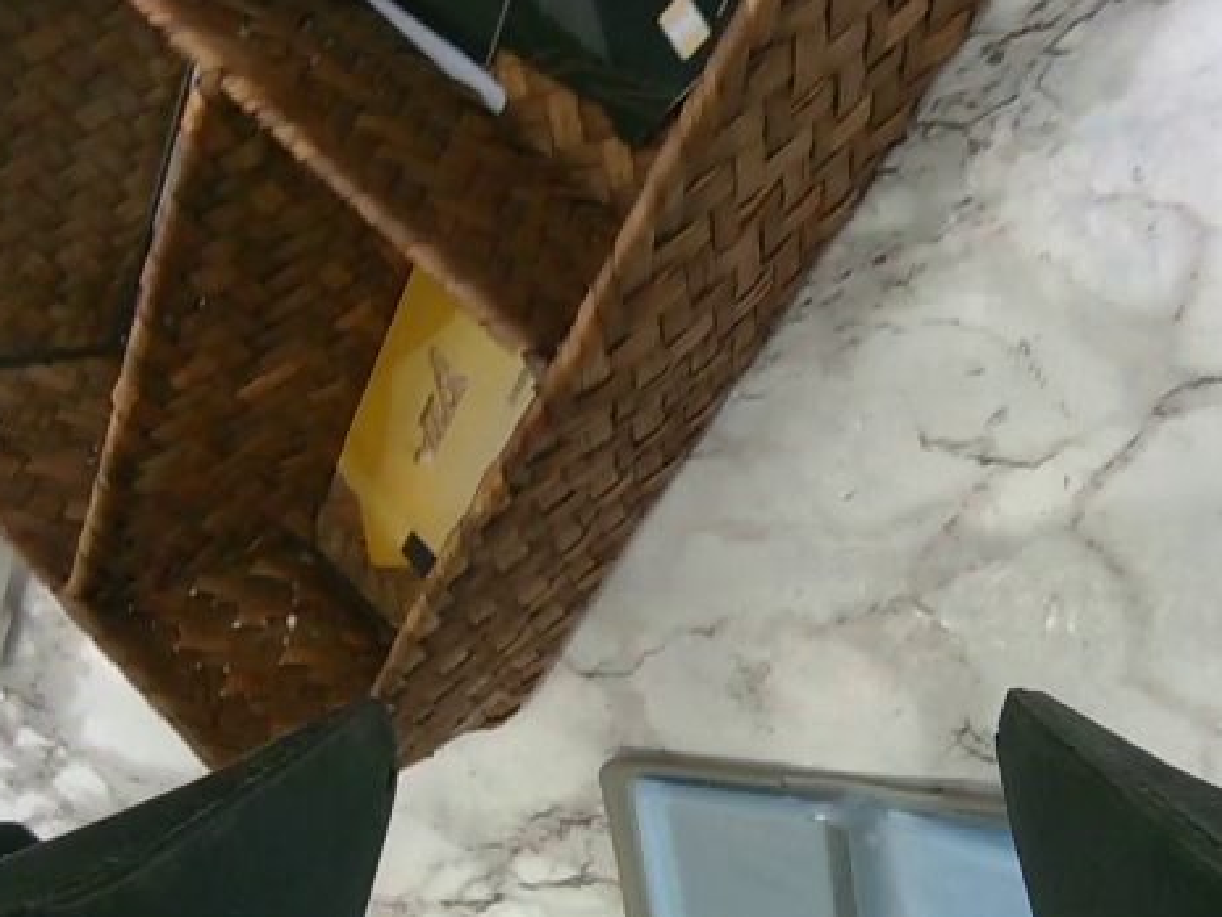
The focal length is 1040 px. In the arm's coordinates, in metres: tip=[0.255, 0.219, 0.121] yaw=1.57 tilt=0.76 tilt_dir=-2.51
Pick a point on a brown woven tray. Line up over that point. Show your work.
Brown woven tray: at (327, 164)
Where the gripper would land: (933, 555)
Error right in the image: about -0.089 m
Error up in the image: about 0.083 m
Image right, in the arm's axes = (cos(yaw), sin(yaw)) = (cos(1.57), sin(1.57)) = (0.001, 1.000)
Image up, in the arm's axes = (-sin(yaw), cos(yaw)) = (-1.000, 0.001)
Move = error right * image right + error up * image up = -0.089 * (0.001, 1.000) + 0.083 * (-1.000, 0.001) = (-0.083, -0.089) m
Goal = tip + move = (0.255, 0.219) + (-0.083, -0.089) = (0.172, 0.130) m
Distance to move = sqrt((-0.083)^2 + (-0.089)^2) = 0.122 m
Lined up before moving (within 0.02 m)? 0.122 >= 0.02, so no
